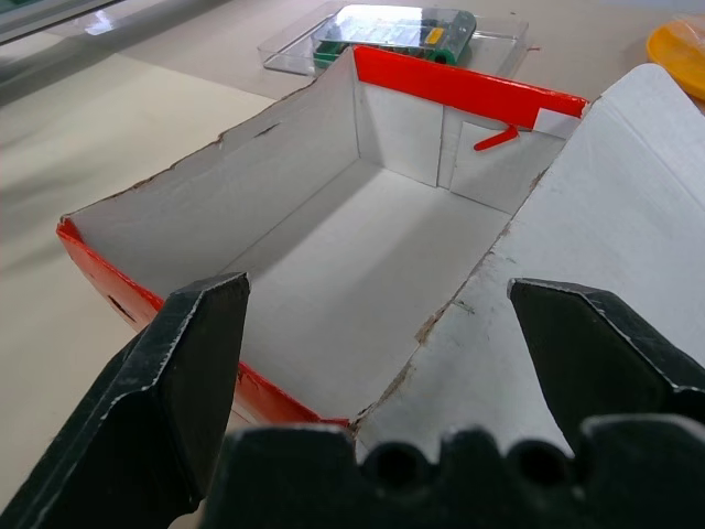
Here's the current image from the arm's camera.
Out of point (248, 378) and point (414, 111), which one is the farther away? point (414, 111)
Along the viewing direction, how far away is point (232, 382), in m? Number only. 0.087
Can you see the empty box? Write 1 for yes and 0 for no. 1
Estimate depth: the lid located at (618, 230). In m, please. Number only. 0.161
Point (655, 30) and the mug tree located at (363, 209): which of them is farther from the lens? Not in this picture.
